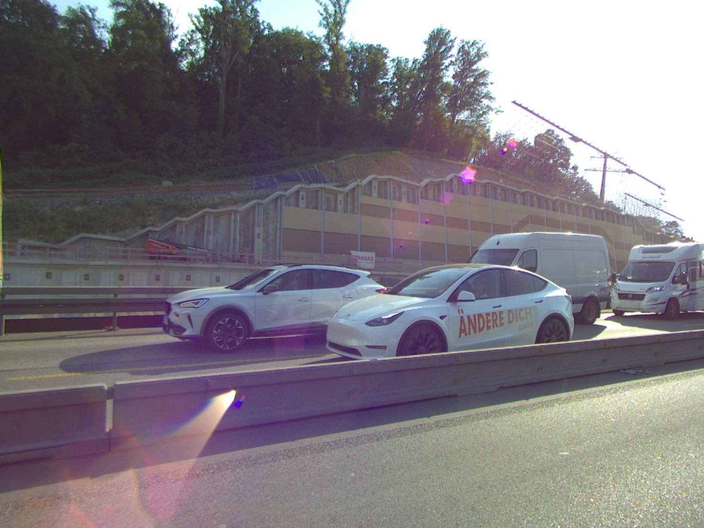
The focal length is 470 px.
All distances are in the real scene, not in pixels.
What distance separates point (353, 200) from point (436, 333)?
50837mm

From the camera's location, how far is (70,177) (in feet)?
205

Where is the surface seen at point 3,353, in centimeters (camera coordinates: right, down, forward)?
(-548, 135, 763)

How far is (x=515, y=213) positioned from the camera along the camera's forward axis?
7532 centimetres

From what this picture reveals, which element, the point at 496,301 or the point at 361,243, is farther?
the point at 361,243

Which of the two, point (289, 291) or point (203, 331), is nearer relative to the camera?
point (203, 331)

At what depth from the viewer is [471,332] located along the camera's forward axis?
7194 mm

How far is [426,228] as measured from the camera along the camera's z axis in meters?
63.3

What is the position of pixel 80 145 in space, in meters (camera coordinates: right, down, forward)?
(-36.71, -15.45, 65.43)

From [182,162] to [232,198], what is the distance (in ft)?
79.5

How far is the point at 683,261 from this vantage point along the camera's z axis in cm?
1668

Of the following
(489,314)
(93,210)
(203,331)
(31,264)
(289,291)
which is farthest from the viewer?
(93,210)

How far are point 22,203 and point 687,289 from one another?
54.7 meters

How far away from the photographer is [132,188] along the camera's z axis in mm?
53041

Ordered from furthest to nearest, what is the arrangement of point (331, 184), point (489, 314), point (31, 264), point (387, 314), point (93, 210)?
point (331, 184)
point (93, 210)
point (31, 264)
point (489, 314)
point (387, 314)

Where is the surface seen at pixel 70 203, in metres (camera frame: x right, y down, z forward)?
(-28.88, -5.94, 49.59)

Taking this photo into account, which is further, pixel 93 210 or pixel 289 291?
pixel 93 210

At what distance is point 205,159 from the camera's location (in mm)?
72260

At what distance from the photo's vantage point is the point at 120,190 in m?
52.5

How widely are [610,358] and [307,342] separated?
17.6ft

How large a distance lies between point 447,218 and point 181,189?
3500 centimetres

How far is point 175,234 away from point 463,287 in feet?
143

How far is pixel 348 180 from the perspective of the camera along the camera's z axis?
69.0 metres
